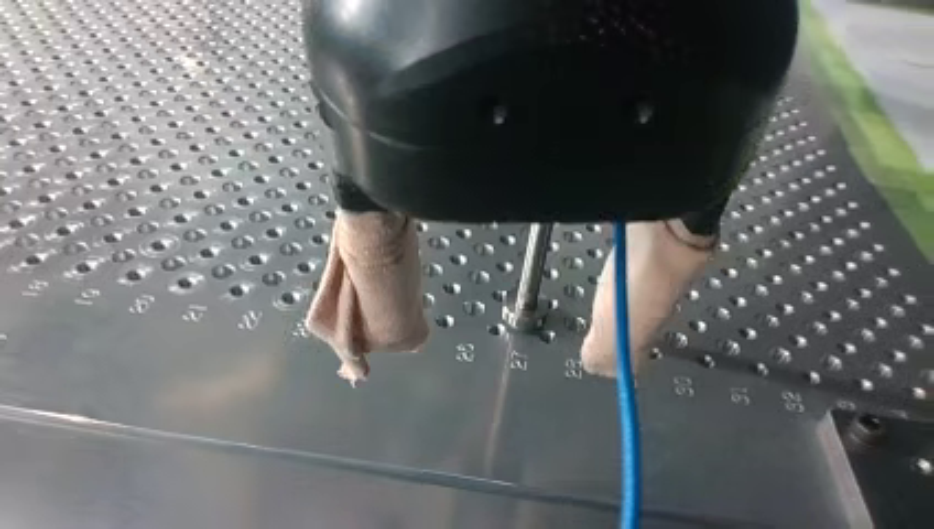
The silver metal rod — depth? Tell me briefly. 0.232 metres from the camera.
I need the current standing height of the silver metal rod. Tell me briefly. I'd say 0.042 metres.
